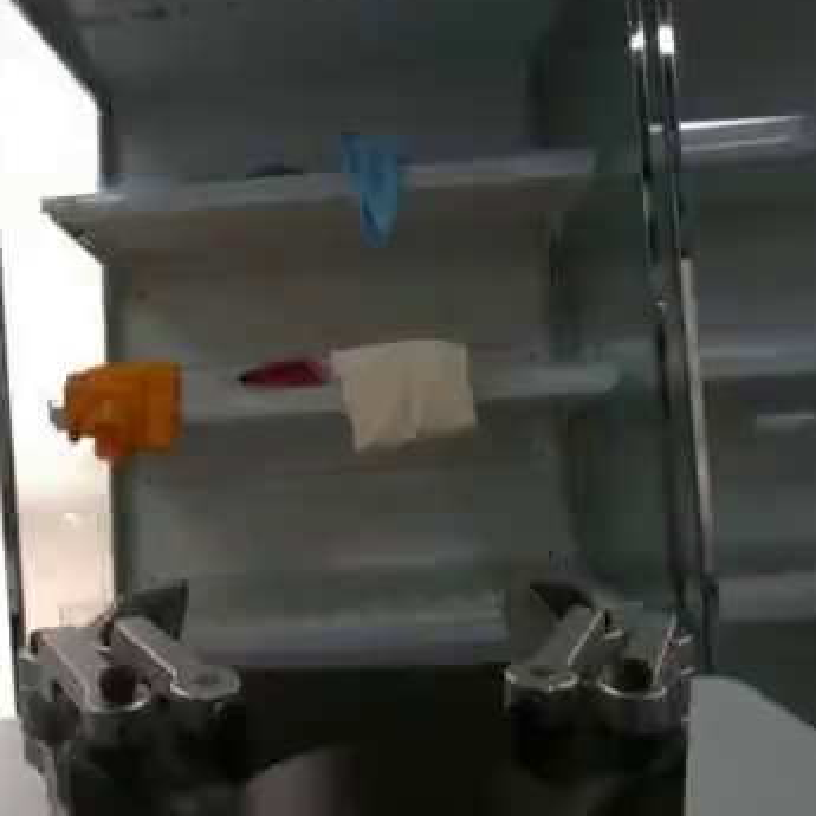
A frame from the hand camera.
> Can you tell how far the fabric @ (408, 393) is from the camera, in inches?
Depth: 46.9 in.
